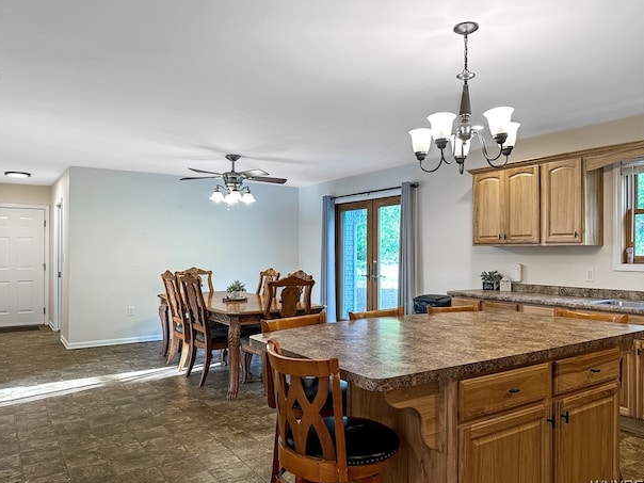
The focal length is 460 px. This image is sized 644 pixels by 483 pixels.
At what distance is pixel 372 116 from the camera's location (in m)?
3.91

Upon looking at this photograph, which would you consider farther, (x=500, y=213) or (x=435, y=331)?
(x=500, y=213)

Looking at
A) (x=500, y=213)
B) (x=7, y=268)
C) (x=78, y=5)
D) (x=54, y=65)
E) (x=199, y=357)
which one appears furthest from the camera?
(x=7, y=268)

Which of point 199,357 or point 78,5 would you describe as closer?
point 78,5

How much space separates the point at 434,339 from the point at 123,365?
424 cm

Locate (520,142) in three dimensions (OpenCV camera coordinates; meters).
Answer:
(1.97, -0.98, 4.64)

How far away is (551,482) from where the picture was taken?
6.65ft

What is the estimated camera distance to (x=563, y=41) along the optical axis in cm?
249

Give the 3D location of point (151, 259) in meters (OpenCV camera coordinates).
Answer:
(-2.44, 0.26, 6.66)

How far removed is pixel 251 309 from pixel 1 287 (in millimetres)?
5748

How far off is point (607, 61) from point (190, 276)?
3660 millimetres

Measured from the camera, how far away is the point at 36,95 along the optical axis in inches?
131

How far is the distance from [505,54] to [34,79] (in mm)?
2942

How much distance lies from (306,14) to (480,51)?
1047mm

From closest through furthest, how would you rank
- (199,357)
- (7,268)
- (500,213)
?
(500,213)
(199,357)
(7,268)

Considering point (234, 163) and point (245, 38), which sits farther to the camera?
point (234, 163)

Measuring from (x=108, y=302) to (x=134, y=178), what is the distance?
1.75 m

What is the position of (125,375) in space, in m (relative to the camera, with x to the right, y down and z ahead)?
(-2.02, 1.38, 4.76)

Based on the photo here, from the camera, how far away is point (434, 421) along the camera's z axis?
5.54ft

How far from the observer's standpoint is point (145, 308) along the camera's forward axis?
6.59 metres

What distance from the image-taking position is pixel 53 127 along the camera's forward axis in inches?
165

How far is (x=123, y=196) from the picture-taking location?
6.44 meters

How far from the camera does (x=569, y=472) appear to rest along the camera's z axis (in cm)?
211
